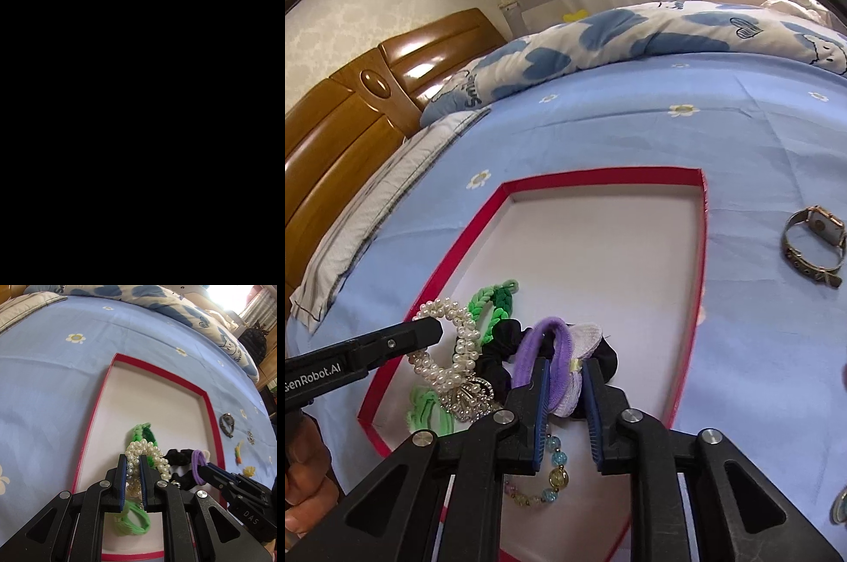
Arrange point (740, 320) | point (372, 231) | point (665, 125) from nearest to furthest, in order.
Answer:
point (740, 320)
point (665, 125)
point (372, 231)

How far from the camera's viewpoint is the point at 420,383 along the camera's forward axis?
0.177m

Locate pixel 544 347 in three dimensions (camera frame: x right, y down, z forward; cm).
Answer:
(-1.1, 3.4, 13.4)

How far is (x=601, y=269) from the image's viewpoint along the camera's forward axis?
7.47 inches

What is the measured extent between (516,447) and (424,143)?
0.743m

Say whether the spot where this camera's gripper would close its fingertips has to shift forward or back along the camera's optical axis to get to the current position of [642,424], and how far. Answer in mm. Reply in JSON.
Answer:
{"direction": "back", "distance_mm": 55}

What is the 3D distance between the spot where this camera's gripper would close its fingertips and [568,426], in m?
0.035

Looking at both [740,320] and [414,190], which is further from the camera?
[414,190]

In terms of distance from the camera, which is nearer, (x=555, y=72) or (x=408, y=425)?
(x=408, y=425)

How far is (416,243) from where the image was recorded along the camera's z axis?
33.6 centimetres

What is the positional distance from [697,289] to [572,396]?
3.61 inches

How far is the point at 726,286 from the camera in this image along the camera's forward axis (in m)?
0.147

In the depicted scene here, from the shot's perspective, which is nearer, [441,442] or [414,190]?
[441,442]

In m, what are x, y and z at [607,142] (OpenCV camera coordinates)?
(0.052, -0.175, 0.300)

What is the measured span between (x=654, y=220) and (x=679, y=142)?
133mm

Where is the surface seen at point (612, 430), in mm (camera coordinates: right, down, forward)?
(15, 47, 73)

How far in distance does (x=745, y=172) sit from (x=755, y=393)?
0.639 feet

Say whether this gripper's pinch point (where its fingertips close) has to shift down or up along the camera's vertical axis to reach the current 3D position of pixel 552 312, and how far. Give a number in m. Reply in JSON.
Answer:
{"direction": "up", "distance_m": 0.022}

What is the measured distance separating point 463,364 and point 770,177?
29.2 cm

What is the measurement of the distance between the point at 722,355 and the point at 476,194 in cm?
34.7

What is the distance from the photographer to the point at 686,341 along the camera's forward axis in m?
0.131

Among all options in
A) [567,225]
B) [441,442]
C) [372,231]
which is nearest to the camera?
[441,442]

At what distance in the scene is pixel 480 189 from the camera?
35.2 cm

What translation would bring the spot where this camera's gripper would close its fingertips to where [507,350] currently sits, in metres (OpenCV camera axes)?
(-0.033, -0.004, 0.023)

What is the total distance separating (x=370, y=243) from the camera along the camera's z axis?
45.4 centimetres

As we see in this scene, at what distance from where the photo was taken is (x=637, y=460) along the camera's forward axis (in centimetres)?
5.9

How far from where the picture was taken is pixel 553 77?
62.5 cm
